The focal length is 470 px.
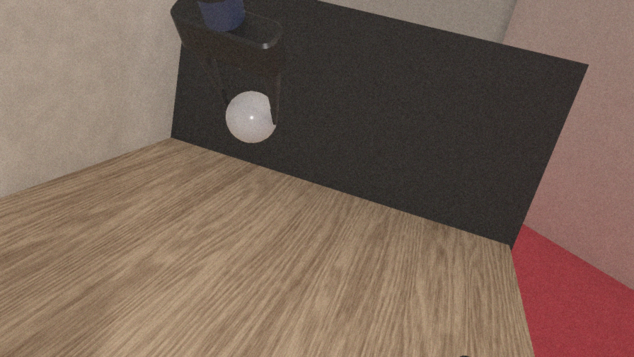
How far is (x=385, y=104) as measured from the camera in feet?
4.40

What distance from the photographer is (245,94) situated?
654 mm

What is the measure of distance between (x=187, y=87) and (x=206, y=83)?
71 millimetres

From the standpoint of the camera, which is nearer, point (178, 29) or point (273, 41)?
point (273, 41)

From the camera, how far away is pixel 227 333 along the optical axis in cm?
76.3

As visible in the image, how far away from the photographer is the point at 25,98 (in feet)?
3.21

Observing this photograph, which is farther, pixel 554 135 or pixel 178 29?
pixel 554 135

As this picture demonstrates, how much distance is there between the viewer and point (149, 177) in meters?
1.25

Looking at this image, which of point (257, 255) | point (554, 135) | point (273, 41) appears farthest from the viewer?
point (554, 135)

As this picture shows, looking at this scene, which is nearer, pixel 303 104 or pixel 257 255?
pixel 257 255

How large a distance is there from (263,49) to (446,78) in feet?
2.93

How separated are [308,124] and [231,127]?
780 mm

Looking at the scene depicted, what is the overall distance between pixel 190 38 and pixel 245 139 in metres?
0.17

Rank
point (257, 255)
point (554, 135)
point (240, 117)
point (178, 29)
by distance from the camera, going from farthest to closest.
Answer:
point (554, 135) → point (257, 255) → point (240, 117) → point (178, 29)

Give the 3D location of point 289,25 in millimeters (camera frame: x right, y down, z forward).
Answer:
(-79, -439, 1356)

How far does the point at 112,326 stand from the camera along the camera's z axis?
0.72 meters

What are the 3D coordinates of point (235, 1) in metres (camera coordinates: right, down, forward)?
(-0.082, -0.178, 0.471)

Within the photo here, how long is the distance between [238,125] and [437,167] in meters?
0.84

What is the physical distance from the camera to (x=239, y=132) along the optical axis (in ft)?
2.14

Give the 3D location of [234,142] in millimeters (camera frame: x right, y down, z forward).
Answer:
(-265, -115, 1512)

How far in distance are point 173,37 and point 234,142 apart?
1.187 ft

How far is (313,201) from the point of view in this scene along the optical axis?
133.8cm

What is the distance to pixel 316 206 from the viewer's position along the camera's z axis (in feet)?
4.30
